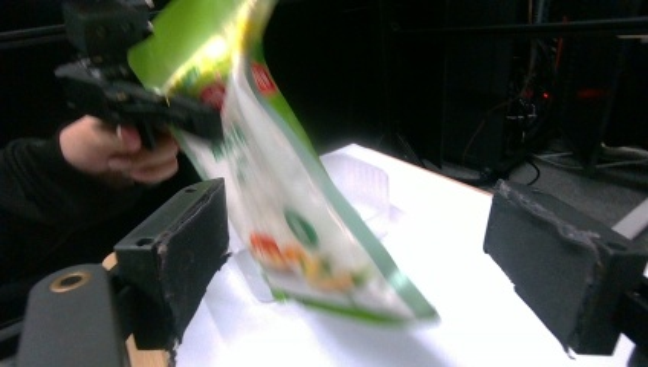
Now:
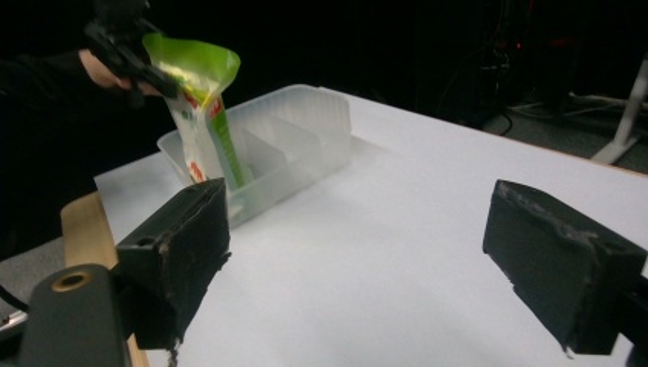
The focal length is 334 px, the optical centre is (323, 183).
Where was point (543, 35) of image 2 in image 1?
[570, 87]
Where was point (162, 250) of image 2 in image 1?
on the gripper
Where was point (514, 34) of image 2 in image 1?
[540, 85]
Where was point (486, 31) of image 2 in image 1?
[513, 83]
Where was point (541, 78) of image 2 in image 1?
[569, 128]
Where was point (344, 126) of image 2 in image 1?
[383, 197]
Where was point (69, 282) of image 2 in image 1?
on the gripper
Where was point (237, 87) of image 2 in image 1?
hidden
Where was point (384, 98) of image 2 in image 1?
[409, 143]
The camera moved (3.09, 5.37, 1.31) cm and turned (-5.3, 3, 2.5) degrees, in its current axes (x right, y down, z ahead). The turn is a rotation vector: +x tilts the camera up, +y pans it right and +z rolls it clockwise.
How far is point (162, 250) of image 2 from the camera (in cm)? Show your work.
In image 1: it moves with the camera, so can't triangulate
Depth by eye ≈ 6.2 cm
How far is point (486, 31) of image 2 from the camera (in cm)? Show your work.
In image 1: (513, 83)
Lens distortion: small
With the camera's turn undone = (513, 83) rotated by (5.3, -3, -2.5) degrees = (491, 44)
Shift in y = 44 - 31 = 13 px
Pixels from centre = 44 - 183 = -139 px
Depth = (focal length * move down - pixels from centre * move ahead) / shift = (334 * 5.37 - (-139) * 1.31) / 13 = (1793.58 - (-182.09)) / 13 = 1975.67 / 13 = 152.0 cm
